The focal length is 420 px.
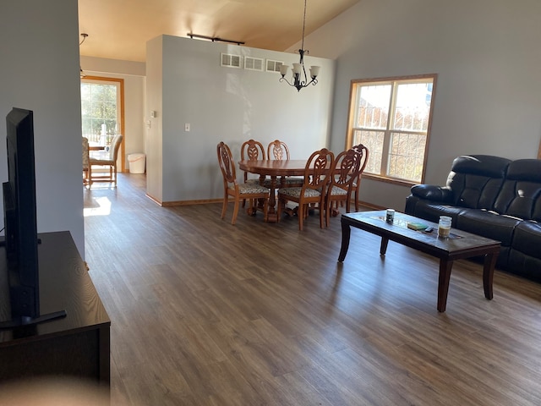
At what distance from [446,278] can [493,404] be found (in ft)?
3.48

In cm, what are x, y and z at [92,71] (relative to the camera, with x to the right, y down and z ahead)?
(-368, -272, 859)

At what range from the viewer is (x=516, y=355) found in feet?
8.39

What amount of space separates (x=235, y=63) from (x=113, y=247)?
3564 mm

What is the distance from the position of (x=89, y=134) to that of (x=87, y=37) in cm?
231

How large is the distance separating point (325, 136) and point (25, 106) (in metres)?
5.42

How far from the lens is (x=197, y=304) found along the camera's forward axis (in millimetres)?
3000

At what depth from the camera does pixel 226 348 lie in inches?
97.1

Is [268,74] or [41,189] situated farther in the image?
[268,74]

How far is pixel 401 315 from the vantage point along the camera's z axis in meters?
3.02

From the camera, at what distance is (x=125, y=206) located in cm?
596

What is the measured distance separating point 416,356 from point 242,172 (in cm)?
473

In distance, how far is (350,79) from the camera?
7.12m

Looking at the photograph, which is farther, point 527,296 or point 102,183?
point 102,183

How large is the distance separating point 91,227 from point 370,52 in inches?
195

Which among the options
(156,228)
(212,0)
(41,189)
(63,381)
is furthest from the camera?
(212,0)

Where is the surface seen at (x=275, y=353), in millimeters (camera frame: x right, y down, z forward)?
(32, 885, 2436)

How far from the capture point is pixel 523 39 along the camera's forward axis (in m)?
4.77

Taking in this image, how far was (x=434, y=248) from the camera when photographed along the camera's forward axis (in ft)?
10.1

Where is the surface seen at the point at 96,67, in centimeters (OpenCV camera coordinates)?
(-357, -279, 854)

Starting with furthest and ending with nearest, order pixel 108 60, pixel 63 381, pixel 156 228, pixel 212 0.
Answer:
pixel 108 60, pixel 212 0, pixel 156 228, pixel 63 381

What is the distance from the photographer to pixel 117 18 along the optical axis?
6.50m

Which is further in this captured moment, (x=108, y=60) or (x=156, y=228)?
(x=108, y=60)
